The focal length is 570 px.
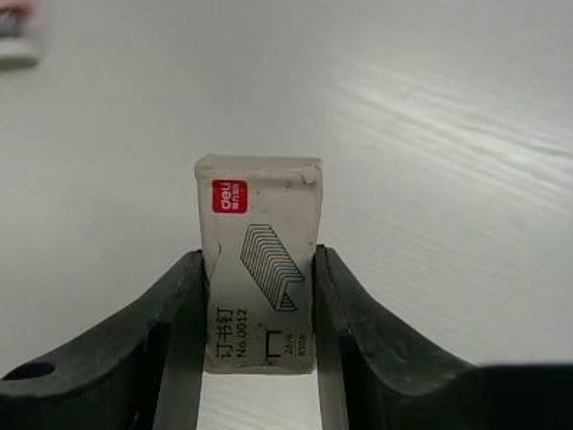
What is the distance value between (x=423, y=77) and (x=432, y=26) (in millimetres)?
27

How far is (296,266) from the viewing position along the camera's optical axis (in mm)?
140

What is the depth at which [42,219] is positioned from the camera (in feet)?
0.939

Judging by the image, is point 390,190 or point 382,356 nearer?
point 382,356

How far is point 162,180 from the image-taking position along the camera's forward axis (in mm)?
288

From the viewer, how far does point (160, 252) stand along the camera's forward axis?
0.289 m

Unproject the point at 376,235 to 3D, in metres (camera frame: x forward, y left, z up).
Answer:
(0.292, -0.046, -0.010)

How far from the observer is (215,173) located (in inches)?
5.28

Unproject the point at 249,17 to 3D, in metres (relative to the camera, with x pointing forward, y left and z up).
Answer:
(0.286, 0.019, 0.102)

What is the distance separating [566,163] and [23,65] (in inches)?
11.23

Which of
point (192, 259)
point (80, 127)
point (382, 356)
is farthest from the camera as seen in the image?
point (80, 127)

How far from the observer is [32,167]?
28.5 centimetres

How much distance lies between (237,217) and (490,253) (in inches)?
7.78

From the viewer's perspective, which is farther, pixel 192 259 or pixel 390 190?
pixel 390 190

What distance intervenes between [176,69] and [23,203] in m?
0.104

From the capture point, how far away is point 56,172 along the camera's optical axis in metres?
0.286

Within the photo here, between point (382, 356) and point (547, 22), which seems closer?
point (382, 356)

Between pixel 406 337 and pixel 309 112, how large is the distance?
213 mm

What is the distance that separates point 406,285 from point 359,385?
0.234 m

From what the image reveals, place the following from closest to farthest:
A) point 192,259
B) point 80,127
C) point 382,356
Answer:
point 382,356 < point 192,259 < point 80,127

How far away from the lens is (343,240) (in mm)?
291

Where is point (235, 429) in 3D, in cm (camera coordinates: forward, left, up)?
(29.3, 2.6, -10.9)

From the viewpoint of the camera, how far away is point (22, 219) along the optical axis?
0.286m
